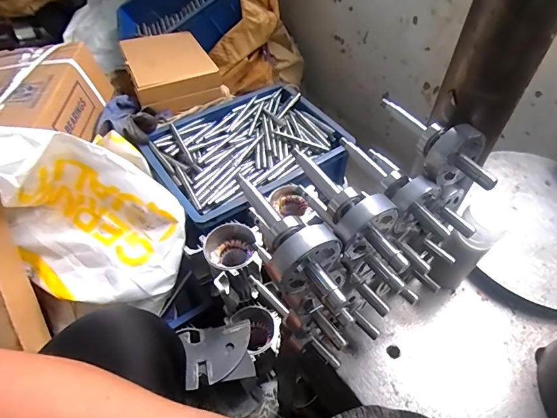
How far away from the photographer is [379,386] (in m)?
0.38

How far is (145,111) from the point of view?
2.879ft

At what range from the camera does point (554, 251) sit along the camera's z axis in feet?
1.51

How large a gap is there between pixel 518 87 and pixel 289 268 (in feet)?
0.76

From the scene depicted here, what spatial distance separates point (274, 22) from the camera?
112.2 cm

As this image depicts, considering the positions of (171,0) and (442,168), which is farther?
(171,0)

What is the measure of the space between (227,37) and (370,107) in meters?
0.49

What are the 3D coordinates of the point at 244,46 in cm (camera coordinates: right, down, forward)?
(-9.4, -45.9, 111.6)

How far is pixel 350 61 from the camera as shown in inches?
48.70

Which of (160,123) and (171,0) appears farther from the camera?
(171,0)

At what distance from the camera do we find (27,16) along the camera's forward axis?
4.982 ft

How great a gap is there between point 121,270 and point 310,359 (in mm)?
399

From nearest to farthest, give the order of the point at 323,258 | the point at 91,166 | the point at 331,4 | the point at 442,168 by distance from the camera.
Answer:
the point at 323,258 → the point at 442,168 → the point at 91,166 → the point at 331,4

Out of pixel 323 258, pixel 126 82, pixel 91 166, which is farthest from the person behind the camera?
pixel 126 82

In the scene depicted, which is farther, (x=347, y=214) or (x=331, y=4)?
(x=331, y=4)

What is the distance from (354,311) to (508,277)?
0.688ft

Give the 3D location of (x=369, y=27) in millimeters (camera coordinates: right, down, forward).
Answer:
(271, -533, 1132)

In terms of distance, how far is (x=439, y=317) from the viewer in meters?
0.43

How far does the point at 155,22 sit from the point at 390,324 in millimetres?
1235

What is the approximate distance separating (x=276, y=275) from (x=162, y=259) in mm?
509

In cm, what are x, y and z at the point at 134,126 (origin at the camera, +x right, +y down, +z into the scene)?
(-30.4, -17.5, 85.5)

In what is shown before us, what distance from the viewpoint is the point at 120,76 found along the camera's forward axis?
1.08 meters

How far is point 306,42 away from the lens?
52.48 inches
